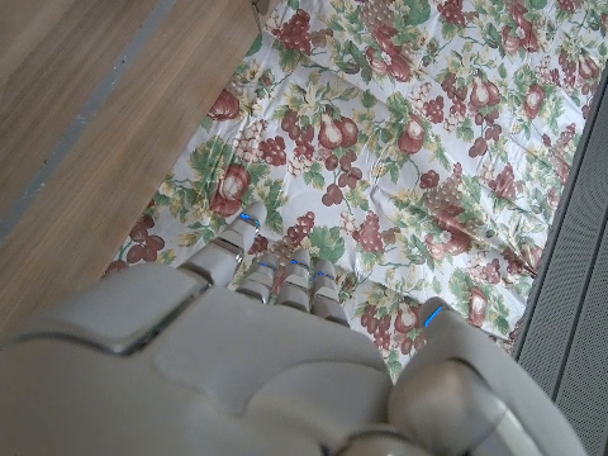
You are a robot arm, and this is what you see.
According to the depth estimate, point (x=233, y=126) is 553 mm from the camera.
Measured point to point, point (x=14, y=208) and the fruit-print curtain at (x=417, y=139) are 625 mm apart.
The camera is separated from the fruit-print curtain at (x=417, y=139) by 609 mm.
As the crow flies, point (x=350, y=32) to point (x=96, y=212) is 558 mm.
